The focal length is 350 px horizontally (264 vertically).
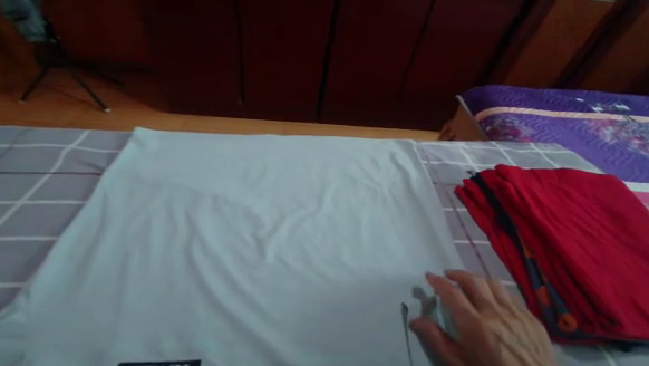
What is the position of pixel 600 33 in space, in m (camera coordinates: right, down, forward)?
(1.114, -0.806, 1.303)

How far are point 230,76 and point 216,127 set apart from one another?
13.32 inches

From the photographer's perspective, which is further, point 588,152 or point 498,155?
point 588,152

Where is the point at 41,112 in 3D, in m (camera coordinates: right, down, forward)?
(-1.370, -0.463, 1.681)

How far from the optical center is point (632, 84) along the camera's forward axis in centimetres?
153.5

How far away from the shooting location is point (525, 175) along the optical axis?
1.486 feet

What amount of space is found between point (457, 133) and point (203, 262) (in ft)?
3.531

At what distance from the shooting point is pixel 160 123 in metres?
1.726

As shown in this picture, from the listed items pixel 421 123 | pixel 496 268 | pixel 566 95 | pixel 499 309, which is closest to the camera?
pixel 499 309

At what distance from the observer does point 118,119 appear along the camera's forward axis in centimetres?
171.9

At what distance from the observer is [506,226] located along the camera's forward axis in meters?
0.417

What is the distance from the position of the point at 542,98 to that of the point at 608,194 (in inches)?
35.24

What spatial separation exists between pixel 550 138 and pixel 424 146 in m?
0.624

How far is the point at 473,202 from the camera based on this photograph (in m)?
0.461

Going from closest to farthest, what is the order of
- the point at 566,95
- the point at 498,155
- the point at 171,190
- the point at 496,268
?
1. the point at 496,268
2. the point at 171,190
3. the point at 498,155
4. the point at 566,95

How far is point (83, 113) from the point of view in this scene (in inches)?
67.90

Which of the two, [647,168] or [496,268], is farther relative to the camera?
[647,168]

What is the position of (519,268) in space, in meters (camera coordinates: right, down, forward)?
(0.209, 0.119, 0.382)

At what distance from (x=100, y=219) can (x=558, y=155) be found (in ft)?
2.291

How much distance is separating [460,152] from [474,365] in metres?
0.397

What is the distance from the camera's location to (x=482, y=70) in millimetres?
1483

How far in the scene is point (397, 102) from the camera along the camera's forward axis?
5.238ft
